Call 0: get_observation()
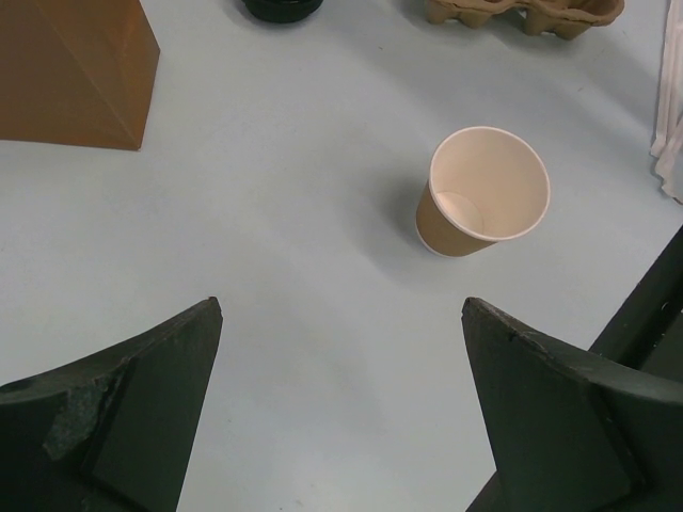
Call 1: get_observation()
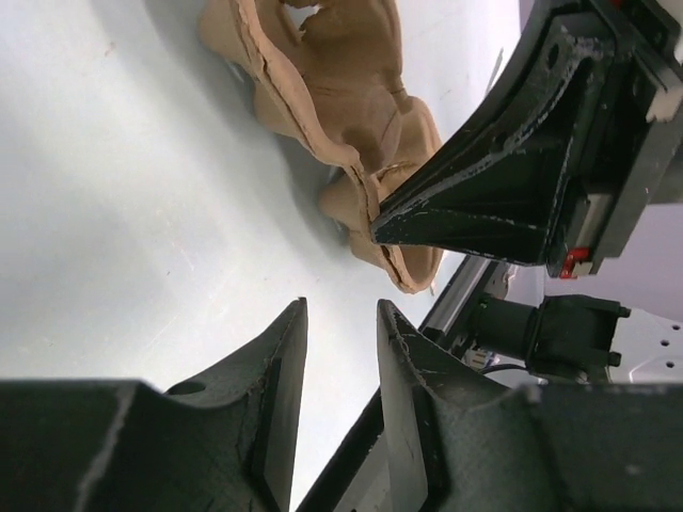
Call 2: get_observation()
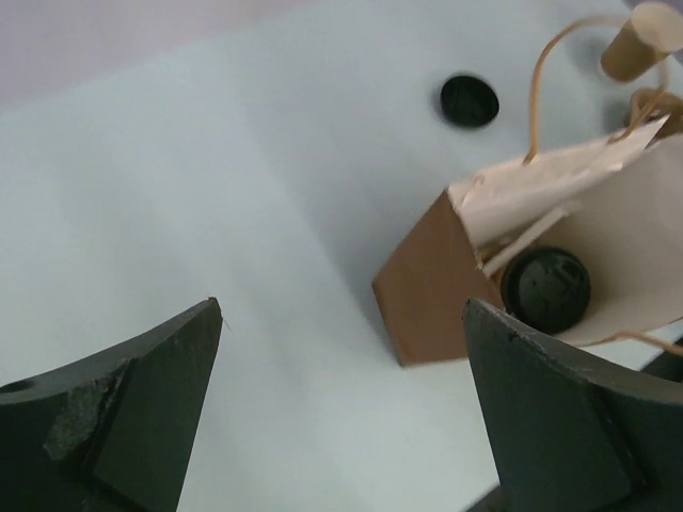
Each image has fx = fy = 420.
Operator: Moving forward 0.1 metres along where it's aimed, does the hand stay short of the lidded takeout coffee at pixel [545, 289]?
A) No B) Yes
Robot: B)
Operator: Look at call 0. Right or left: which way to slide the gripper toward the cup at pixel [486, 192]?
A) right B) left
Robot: A)
